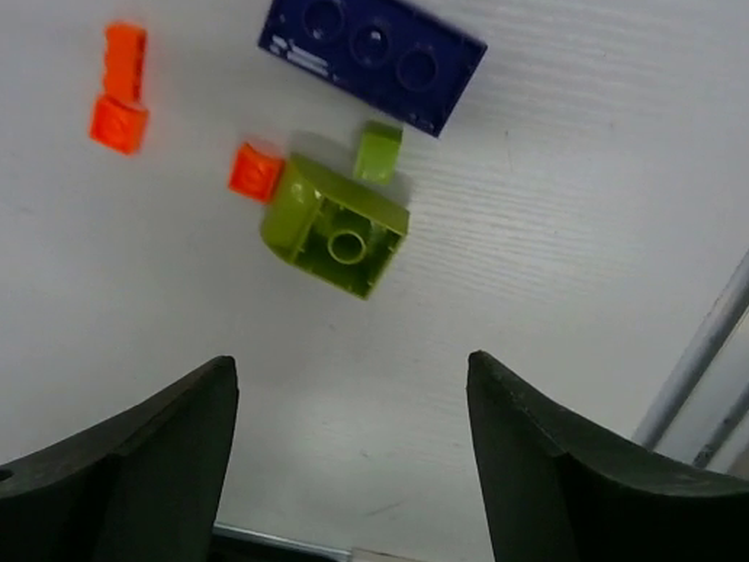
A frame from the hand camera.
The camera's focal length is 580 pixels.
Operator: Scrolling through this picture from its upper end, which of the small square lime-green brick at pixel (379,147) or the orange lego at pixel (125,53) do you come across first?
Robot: the orange lego
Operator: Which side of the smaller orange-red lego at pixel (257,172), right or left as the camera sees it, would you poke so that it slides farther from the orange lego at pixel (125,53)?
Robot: left
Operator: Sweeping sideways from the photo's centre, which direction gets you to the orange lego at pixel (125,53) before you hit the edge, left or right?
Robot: left
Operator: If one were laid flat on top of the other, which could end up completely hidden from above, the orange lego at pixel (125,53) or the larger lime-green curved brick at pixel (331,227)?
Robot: the orange lego
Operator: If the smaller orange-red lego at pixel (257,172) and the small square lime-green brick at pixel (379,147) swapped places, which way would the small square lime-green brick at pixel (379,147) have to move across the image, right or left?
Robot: left
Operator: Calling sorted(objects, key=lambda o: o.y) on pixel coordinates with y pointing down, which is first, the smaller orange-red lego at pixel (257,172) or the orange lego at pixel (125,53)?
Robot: the orange lego
